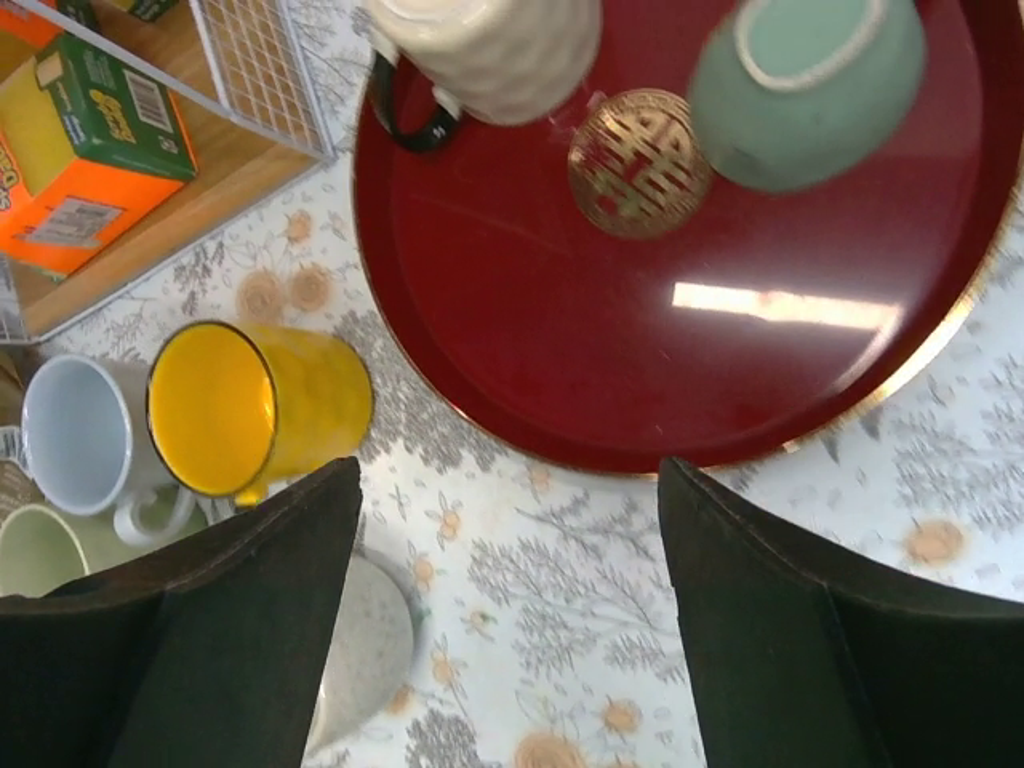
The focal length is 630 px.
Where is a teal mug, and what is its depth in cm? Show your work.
Location: (805, 84)
Edges: (688, 96), (914, 96)
Size in pixels = 914 - 688 = 226 px
Actual size ≈ 8.7 cm
Depth = focal length × actual size / size in pixels = 630 × 8.7 / 226 = 24.3 cm
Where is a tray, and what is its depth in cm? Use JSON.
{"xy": [709, 343], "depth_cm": 29.6}
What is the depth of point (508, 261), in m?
0.333
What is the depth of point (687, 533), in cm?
12.2
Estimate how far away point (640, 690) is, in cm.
32.2
